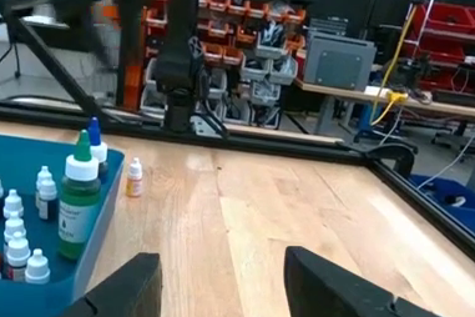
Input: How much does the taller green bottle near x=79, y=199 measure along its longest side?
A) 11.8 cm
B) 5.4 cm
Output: A
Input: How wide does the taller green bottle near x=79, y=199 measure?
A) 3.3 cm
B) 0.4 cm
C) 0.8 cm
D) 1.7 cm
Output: A
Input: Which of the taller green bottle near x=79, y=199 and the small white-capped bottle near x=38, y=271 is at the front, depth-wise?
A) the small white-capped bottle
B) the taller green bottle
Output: A
